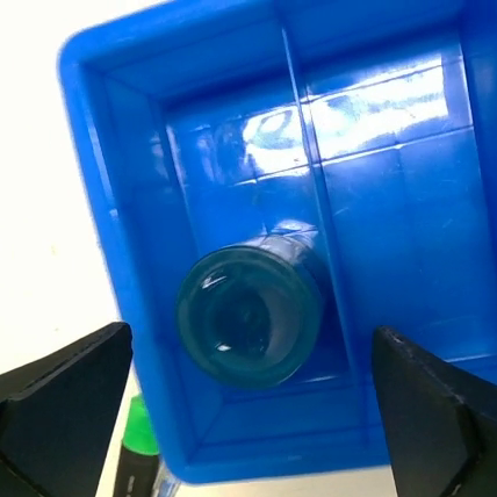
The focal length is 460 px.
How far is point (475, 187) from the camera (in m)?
0.236
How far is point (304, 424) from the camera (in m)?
0.221
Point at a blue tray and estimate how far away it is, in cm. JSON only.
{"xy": [455, 142], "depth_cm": 23.3}
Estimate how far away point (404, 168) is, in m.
0.240
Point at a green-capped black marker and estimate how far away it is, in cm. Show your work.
Pixel: (138, 455)
Edge pixels: (119, 464), (157, 470)
Size in pixels = √((157 − 119)² + (470 − 464)²) = 38 px
Physical size ≈ 2.6 cm
Depth = focal length × physical size ÷ size in pixels = 460 × 2.6 ÷ 38 = 31.5 cm
